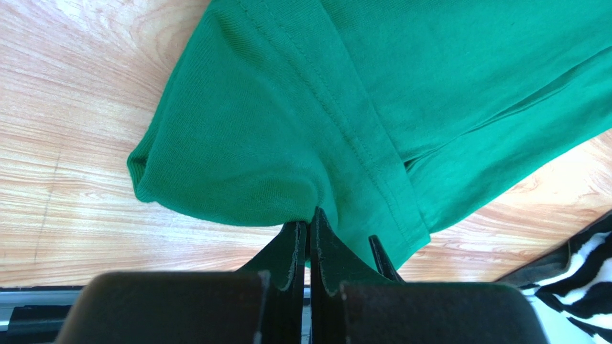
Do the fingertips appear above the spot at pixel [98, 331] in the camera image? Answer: yes
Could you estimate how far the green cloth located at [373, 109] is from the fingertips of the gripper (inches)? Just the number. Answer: 2.5
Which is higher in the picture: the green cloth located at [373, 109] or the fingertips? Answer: the green cloth located at [373, 109]
